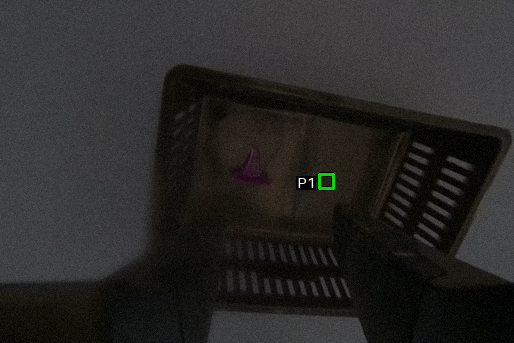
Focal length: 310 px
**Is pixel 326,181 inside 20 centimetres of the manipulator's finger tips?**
Yes

